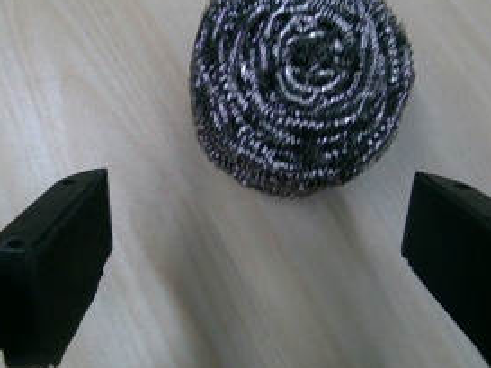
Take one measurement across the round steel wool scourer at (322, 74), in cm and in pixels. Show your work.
True size ~ 5.7 cm
Opposite edges: (192, 112), (411, 49)
Size in the image = sqrt((411 - 192)**2 + (112 - 49)**2) = 228 px
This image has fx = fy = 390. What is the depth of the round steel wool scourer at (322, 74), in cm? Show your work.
Distance = focal length * true size / size in the image = 390 * 5.7 / 228 = 9.8 cm
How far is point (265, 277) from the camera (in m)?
0.123
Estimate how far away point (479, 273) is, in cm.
6.3
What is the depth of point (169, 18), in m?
0.139
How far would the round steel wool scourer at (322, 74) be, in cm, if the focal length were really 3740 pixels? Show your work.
Distance = focal length * true size / size in the image = 3740 * 5.7 / 228 = 93.5 cm
